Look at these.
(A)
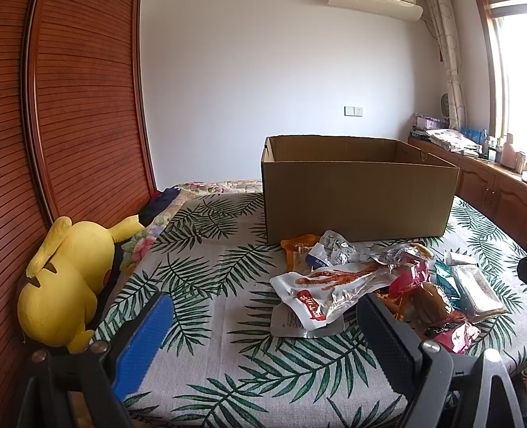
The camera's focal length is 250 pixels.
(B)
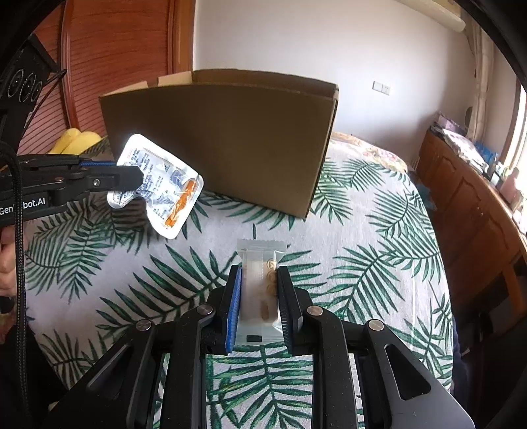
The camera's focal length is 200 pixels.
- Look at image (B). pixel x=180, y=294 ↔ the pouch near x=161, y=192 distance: 8.7 cm
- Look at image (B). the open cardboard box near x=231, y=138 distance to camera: 17.2 cm
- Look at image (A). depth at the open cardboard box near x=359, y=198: 31.3 cm
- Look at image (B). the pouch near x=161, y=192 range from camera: 16.1 cm
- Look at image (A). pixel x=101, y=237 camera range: 55.0 cm
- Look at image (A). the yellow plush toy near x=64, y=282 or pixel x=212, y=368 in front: Pixel x=212, y=368
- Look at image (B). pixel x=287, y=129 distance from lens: 14.9 cm
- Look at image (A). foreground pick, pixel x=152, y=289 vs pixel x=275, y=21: Pixel x=152, y=289
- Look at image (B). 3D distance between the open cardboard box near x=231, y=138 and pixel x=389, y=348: 18.5 cm
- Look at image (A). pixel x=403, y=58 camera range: 168.3 cm
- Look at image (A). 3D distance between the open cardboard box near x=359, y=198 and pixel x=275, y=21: 211.9 cm
